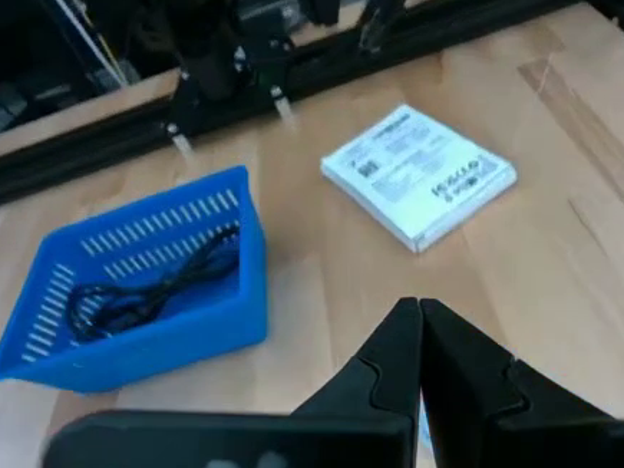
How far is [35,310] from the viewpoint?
304 millimetres

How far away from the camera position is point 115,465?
3.8cm

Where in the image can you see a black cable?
(171, 283)

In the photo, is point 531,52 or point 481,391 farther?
point 531,52

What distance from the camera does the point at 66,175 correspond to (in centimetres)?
50.7

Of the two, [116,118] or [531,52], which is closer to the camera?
[531,52]

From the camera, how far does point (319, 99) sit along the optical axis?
1.466 feet

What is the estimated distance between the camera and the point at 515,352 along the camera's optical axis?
223 millimetres

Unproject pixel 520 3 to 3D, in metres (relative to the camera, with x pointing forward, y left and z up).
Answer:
(0.412, -0.193, 0.214)

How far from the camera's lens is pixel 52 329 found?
308 millimetres

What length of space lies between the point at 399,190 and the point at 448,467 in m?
0.246

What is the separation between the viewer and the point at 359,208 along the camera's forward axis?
13.03 inches

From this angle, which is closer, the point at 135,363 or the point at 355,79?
the point at 135,363

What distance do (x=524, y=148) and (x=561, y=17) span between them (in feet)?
0.593

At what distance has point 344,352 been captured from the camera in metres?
0.261

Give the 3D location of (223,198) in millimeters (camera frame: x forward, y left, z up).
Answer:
(326, 60, 24)

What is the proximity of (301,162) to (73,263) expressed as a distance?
0.602ft

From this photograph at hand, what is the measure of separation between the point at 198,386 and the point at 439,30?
36.5 cm
